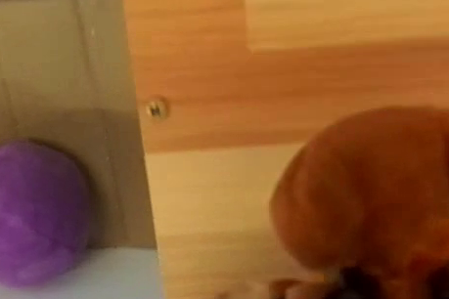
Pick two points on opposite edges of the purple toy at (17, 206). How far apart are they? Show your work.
Actual size ≈ 6.6 cm
Opposite edges: (17, 141), (17, 288)
Size in the image = 288 - 141 = 147 px
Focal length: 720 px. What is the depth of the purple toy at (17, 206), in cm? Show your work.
Depth = focal length · actual size / size in the image = 720 · 6.6 / 147 = 32.3 cm
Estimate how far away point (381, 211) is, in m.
0.148
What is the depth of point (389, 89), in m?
0.229
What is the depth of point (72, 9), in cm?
31.1
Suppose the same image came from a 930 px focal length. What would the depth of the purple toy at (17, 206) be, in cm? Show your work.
Depth = focal length · actual size / size in the image = 930 · 6.6 / 147 = 41.8 cm
